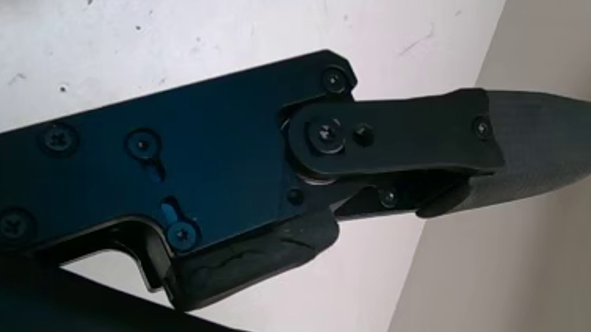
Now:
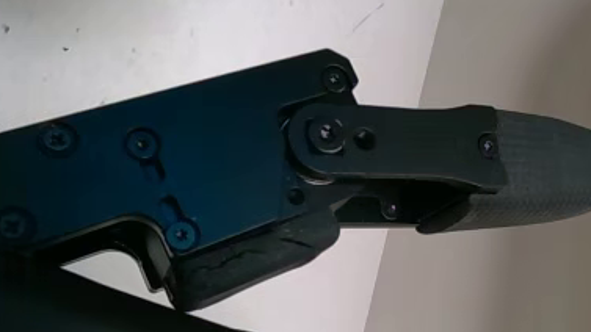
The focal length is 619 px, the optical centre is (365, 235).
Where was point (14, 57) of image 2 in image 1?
[93, 27]
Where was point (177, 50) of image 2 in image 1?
[237, 46]
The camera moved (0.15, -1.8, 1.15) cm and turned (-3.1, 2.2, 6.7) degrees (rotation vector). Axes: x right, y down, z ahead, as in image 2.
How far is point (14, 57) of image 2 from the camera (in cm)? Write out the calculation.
In image 1: (93, 27)
Lens distortion: small
With the camera's turn undone = (93, 27) rotated by (3.1, -2.2, -6.7) degrees = (33, 21)
Parallax in y = 21 − 57 = -36 px
Pixels from centre = 21 − 235 = -214 px
Depth = (focal length × move down − pixels from centre × move ahead) ÷ parallax = (619 × (-1.8) − (-214) × 1.15) ÷ (-36) = (-1114.2 − (-246.1)) ÷ (-36) = -868.1 ÷ (-36) = 24.1 cm
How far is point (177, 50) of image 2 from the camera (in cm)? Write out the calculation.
In image 1: (237, 46)
Lens distortion: small
With the camera's turn undone = (237, 46) rotated by (3.1, -2.2, -6.7) degrees = (186, 25)
Parallax in y = 25 − 50 = -25 px
Pixels from centre = 25 − 235 = -210 px
Depth = (focal length × move down − pixels from centre × move ahead) ÷ parallax = (619 × (-1.8) − (-210) × 1.15) ÷ (-25) = (-1114.2 − (-241.5)) ÷ (-25) = -872.7 ÷ (-25) = 34.9 cm
